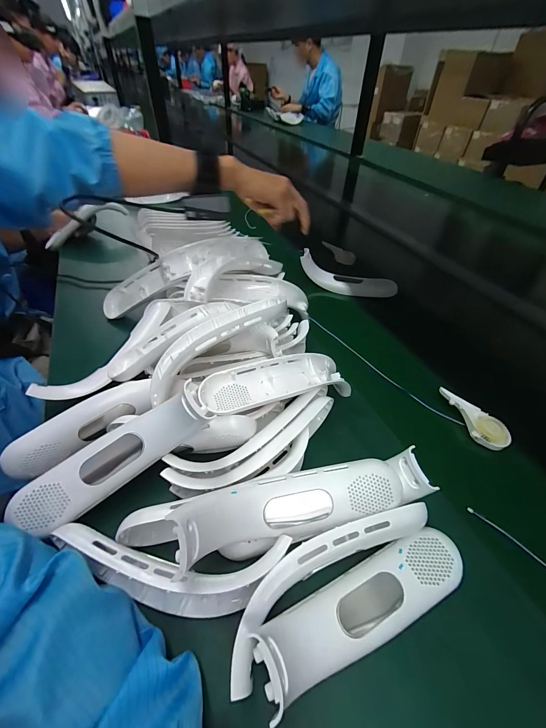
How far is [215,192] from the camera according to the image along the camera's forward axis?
446mm

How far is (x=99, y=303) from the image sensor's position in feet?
1.926

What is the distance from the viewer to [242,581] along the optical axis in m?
0.217

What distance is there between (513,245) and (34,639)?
1.422 meters

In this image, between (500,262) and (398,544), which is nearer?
(398,544)

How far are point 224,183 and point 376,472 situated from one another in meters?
0.454

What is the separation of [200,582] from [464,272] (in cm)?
77.6

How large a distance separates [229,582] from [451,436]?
38.8cm

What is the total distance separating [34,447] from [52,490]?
62mm

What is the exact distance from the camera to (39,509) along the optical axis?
25.6cm

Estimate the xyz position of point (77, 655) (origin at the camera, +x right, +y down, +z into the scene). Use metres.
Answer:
(-0.116, 0.173, 0.176)

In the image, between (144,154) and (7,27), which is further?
(7,27)

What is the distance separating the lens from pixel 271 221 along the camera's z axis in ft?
1.604

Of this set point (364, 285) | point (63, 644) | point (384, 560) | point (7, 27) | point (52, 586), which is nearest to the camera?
point (63, 644)

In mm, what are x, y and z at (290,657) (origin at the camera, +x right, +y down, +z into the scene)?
(12, 202, 205)

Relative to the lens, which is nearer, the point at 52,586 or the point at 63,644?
the point at 63,644

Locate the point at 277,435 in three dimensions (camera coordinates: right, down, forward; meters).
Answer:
(0.005, 0.074, 0.307)

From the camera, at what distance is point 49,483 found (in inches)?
10.33

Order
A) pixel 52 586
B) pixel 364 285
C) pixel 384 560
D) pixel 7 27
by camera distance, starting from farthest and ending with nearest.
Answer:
1. pixel 7 27
2. pixel 364 285
3. pixel 384 560
4. pixel 52 586

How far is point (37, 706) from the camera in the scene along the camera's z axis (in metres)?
0.155

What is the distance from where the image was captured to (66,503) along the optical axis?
262 mm

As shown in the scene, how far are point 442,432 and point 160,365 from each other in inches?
16.58

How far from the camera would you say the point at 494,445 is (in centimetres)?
35.8
